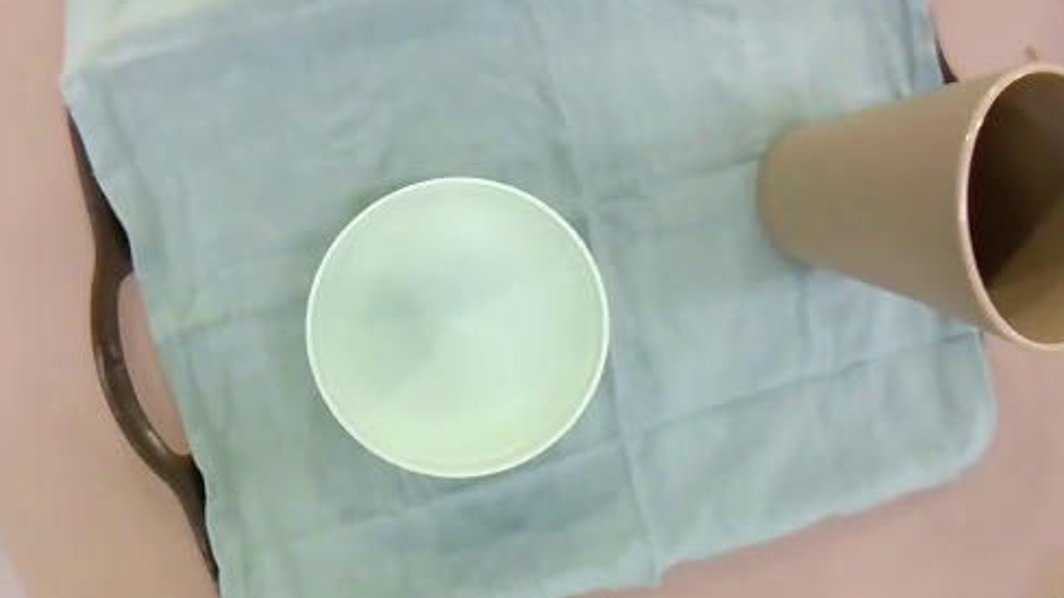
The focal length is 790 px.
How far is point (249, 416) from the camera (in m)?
0.351
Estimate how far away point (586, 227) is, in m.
0.336
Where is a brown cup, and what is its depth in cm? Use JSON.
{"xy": [936, 207], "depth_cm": 18.9}
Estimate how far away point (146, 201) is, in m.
0.321
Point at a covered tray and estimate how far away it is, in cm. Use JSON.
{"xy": [114, 353], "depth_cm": 31.7}
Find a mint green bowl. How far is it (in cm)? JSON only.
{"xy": [460, 329], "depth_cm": 34.0}
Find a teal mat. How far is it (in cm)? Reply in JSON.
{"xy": [653, 66], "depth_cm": 31.9}
